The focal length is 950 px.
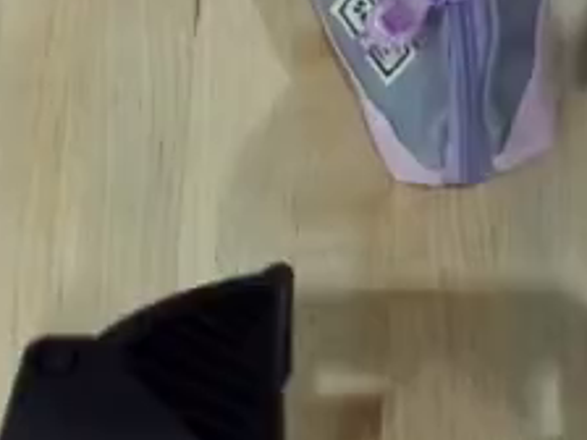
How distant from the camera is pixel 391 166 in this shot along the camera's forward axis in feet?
1.327

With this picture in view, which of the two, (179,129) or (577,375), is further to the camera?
(179,129)

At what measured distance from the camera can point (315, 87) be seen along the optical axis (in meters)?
0.421

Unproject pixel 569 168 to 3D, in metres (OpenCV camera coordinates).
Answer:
(0.116, -0.021, 0.403)

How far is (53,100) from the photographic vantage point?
432 mm

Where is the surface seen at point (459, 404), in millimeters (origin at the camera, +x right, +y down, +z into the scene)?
(68, 76, 390)

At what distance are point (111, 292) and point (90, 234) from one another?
1.08 inches

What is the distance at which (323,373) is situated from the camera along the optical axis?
39.8 centimetres

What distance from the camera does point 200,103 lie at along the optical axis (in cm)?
42.5

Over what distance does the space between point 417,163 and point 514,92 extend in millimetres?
47

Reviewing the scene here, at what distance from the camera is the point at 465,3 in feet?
1.075

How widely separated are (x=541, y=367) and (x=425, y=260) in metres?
0.064

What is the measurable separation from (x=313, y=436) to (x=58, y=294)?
0.415ft

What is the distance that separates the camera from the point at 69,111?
1.413 ft

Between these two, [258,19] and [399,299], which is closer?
[399,299]

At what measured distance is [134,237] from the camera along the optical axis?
1.369ft

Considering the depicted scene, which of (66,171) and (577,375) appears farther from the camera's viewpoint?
(66,171)

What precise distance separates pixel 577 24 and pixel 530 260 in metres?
0.105

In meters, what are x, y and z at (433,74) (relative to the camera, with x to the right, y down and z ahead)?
(0.051, -0.053, 0.349)

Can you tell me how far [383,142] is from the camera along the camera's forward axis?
1.313 feet
